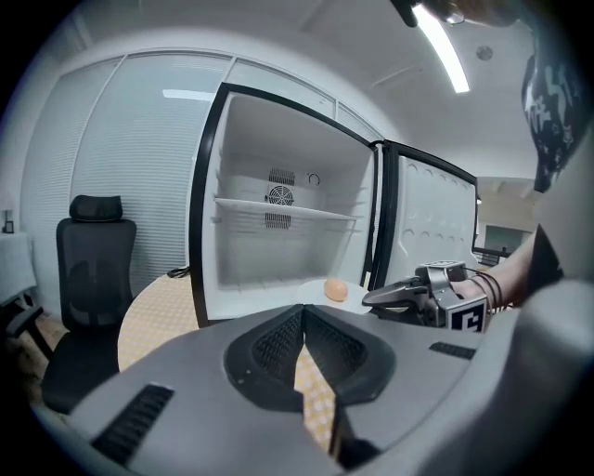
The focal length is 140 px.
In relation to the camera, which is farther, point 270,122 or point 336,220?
point 336,220

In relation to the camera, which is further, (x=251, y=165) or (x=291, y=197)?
(x=291, y=197)

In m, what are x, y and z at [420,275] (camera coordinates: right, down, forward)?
(0.204, 0.064, 0.187)

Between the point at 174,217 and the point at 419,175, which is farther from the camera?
the point at 174,217

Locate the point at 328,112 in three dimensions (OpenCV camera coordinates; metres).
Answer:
(0.291, -1.263, 1.128)

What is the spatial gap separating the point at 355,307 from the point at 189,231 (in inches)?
12.09

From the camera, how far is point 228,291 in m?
0.30

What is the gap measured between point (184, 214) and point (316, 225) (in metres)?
0.79

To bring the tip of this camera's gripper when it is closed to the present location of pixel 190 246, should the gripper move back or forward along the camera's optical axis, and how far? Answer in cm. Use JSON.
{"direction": "forward", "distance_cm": 8.2}

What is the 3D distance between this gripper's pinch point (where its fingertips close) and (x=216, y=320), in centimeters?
22.3

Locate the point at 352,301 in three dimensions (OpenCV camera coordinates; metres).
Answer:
(0.100, 0.122, 0.243)

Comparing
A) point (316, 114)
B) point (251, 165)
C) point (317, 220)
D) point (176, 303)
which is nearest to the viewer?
point (316, 114)

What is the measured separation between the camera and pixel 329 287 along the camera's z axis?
0.869 feet

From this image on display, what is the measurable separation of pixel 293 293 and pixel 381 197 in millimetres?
337

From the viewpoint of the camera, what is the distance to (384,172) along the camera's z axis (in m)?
0.31

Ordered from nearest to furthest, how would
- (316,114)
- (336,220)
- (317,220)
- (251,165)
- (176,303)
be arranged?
(316,114), (176,303), (251,165), (336,220), (317,220)

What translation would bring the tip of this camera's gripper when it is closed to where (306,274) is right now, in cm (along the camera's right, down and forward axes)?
(1.8, 7.8, 37.6)

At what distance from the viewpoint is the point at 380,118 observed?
1.57 metres

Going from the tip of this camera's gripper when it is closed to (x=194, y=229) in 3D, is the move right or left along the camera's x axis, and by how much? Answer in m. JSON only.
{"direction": "left", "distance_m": 0.174}

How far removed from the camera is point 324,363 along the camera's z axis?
0.08m

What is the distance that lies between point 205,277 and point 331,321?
0.22 m

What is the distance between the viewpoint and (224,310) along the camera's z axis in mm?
239

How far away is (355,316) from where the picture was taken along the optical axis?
0.08m

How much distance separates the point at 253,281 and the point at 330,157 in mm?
438

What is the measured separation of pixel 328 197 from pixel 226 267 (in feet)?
1.39

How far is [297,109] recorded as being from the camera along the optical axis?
8.84 inches

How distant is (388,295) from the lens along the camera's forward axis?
0.650 ft
